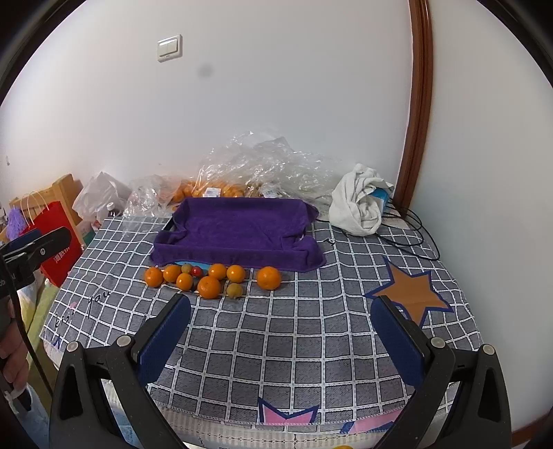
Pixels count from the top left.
Who is nearer to the camera, the purple towel-lined tray seen at (x=238, y=228) or the spot at pixel (x=272, y=170)? purple towel-lined tray seen at (x=238, y=228)
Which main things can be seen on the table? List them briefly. purple bin, round orange fruits, plastic bags, white cloth, black cable
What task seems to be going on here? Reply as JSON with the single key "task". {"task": "picking up fruit and putting it in the container"}
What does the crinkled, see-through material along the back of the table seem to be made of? clear plastic
